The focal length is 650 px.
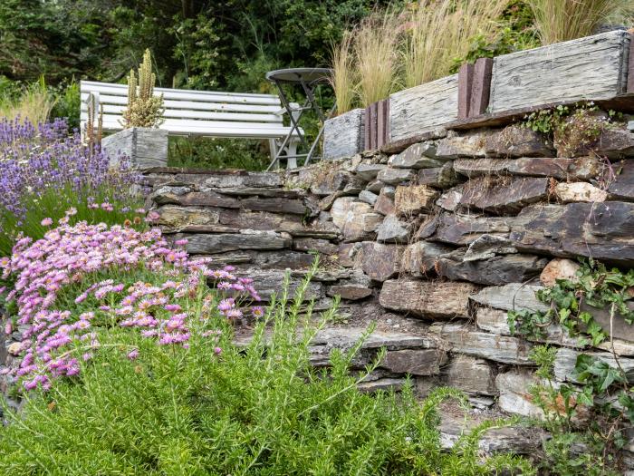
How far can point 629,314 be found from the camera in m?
2.33

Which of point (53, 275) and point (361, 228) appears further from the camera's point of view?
point (361, 228)

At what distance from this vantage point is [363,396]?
1853mm

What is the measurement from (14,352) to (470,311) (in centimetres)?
204

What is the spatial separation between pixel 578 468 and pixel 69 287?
7.87 feet

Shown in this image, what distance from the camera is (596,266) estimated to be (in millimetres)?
2471

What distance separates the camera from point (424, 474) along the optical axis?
1847 mm

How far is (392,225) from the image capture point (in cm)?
356

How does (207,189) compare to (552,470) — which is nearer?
(552,470)

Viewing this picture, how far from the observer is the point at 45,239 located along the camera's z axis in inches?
142

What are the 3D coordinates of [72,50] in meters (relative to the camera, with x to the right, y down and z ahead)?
(-4.10, -3.15, 10.99)

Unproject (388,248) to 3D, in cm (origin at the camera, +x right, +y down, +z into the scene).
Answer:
(39, 6, 358)

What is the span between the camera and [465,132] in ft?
10.4

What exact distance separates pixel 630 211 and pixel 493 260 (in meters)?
0.64

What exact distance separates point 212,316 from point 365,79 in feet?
7.84

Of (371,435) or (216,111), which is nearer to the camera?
(371,435)

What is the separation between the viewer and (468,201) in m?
3.06

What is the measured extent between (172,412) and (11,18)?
409 inches

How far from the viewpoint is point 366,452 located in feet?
5.10

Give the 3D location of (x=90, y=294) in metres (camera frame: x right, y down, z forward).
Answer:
(-1.09, 0.27, 3.15)

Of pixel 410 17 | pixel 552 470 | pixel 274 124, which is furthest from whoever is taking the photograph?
pixel 274 124

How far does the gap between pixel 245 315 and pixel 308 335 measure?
153 centimetres

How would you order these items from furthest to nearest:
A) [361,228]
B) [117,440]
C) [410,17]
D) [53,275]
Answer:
1. [410,17]
2. [361,228]
3. [53,275]
4. [117,440]
